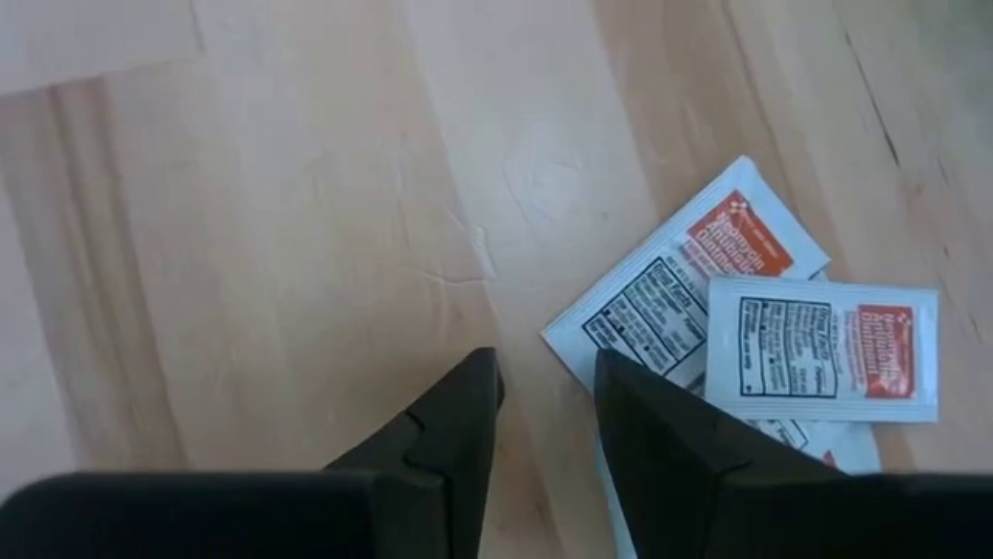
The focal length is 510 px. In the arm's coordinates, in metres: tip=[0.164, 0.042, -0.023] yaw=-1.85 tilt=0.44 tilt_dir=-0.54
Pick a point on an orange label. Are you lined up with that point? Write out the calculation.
Orange label: at (733, 235)
Spot straight below the gripper: (546, 363)
Gap right in the image ≈ 0.044 m
Gap up in the image ≈ 0.028 m
Image right, in the arm's axes = (cos(yaw), sin(yaw)) = (cos(-1.85), sin(-1.85)) = (-0.276, -0.961)
Image up, in the arm's axes = (-sin(yaw), cos(yaw)) = (0.961, -0.276)
Move = gap right * image right + gap up * image up = 0.044 * (-0.276, -0.961) + 0.028 * (0.961, -0.276) = (0.015, -0.050) m
New position = tip + move = (0.164, 0.042) + (0.015, -0.050) = (0.179, -0.008) m
Distance to move = sqrt(0.015^2 + (-0.050)^2) = 0.052 m
Lined up (within 0.02 m)? 0.052 >= 0.02, so no
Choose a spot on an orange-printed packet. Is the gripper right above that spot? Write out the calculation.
Orange-printed packet: at (823, 354)
Spot straight below the gripper: (546, 363)
Gap right in the image ≈ 0.065 m
Gap up in the image ≈ 0.001 m
Image right, in the arm's axes = (cos(yaw), sin(yaw)) = (cos(-1.85), sin(-1.85)) = (-0.276, -0.961)
Image up, in the arm's axes = (-sin(yaw), cos(yaw)) = (0.961, -0.276)
Move = gap right * image right + gap up * image up = 0.065 * (-0.276, -0.961) + 0.001 * (0.961, -0.276) = (-0.017, -0.063) m
New position = tip + move = (0.164, 0.042) + (-0.017, -0.063) = (0.147, -0.021) m
Distance to move = sqrt((-0.017)^2 + (-0.063)^2) = 0.065 m
Lined up (within 0.02 m)? 0.065 >= 0.02, so no
